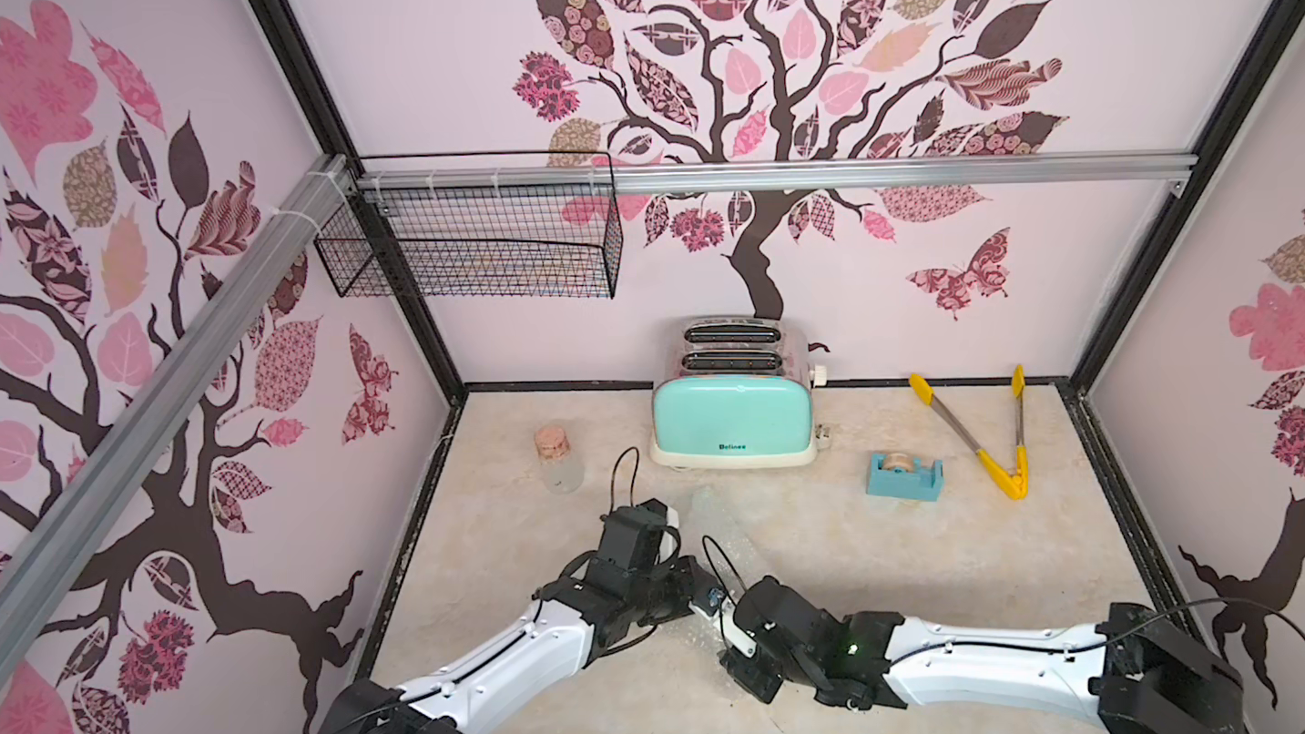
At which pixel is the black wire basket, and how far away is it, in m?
(392, 232), 1.004 m
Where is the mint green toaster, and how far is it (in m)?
(740, 394), 0.991 m
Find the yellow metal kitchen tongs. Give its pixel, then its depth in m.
(1016, 483), 1.062 m
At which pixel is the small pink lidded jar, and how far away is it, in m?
(562, 473), 1.068 m
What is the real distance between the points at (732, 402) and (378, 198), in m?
0.574
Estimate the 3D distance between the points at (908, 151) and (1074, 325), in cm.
50.1
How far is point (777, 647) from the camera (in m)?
0.637
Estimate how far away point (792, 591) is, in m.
0.634
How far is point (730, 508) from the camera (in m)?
1.073
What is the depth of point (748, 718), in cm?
85.0
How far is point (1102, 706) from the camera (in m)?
0.443
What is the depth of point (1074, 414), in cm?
121.7
